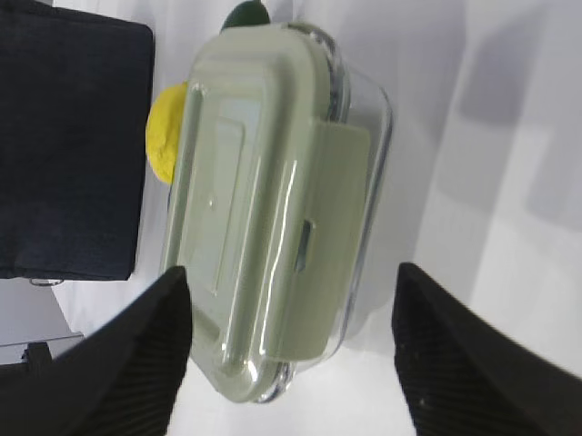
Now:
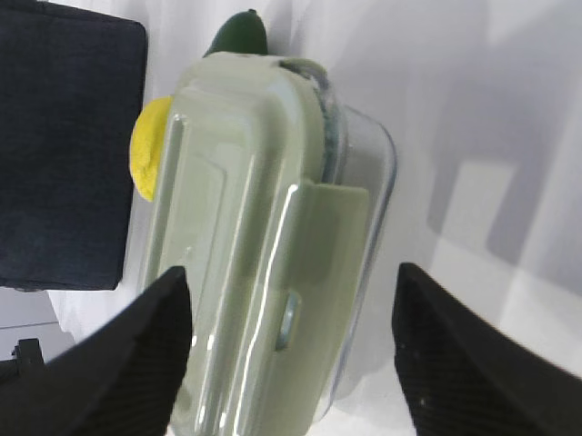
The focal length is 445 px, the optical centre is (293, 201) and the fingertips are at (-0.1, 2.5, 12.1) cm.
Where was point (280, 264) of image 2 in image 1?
[296, 196]
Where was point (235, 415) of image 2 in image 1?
[261, 334]
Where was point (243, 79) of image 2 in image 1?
[257, 44]
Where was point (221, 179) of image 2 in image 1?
[240, 133]
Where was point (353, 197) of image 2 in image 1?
[356, 135]
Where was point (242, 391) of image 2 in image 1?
[267, 312]
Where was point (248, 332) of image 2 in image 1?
[270, 263]
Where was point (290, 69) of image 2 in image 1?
[298, 30]
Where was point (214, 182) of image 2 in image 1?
[233, 138]
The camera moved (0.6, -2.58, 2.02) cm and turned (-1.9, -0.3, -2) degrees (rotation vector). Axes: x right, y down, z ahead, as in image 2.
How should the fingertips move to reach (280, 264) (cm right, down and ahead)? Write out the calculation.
Same point in image 1: (296, 196)
Lens distortion: small
With the camera's turn undone = (296, 196) rotated by (1.9, 0.3, 2) degrees = (299, 181)
Parallax in y = 181 − 264 = -83 px
Pixels from centre = 181 − 201 = -20 px
Depth = (focal length × move down − pixels from centre × move ahead) ÷ parallax = (445 × (-2.58) − (-20) × 2.02) ÷ (-83) = (-1148.1 − (-40.4)) ÷ (-83) = -1107.7 ÷ (-83) = 13.3 cm
Right of the camera = (x − centre x) × depth ÷ focal length = (280 − 293) × 13.3 ÷ 445 = -0.4 cm
Down from the camera = (y − centre y) × depth ÷ focal length = (264 − 201) × 13.3 ÷ 445 = 1.9 cm
From the fingertips = (right, down, depth) − fingertips = (-0.4, 1.9, 13.3) − (-0.1, 2.5, 12.1) = (-0.3, -0.6, 1.2) cm
Is that point where the fingertips would close? maybe
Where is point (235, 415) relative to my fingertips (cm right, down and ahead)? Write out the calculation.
Same point in image 1: (261, 334)
Lens distortion: small
With the camera's turn undone = (261, 334) rotated by (1.9, 0.3, 2) degrees = (259, 317)
Parallax in y = 317 − 415 = -98 px
Pixels from centre = 317 − 201 = 116 px
Depth = (focal length × move down − pixels from centre × move ahead) ÷ parallax = (445 × (-2.58) − 116 × 2.02) ÷ (-98) = (-1148.1 − 234.32) ÷ (-98) = -1382.42 ÷ (-98) = 14.1 cm
Right of the camera = (x − centre x) × depth ÷ focal length = (235 − 293) × 14.1 ÷ 445 = -1.8 cm
Down from the camera = (y − centre y) × depth ÷ focal length = (415 − 201) × 14.1 ÷ 445 = 6.8 cm
From the fingertips = (right, down, depth) − fingertips = (-1.8, 6.8, 14.1) − (-0.1, 2.5, 12.1) = (-1.7, 4.3, 2.0) cm
Is that point where the fingertips would close? no
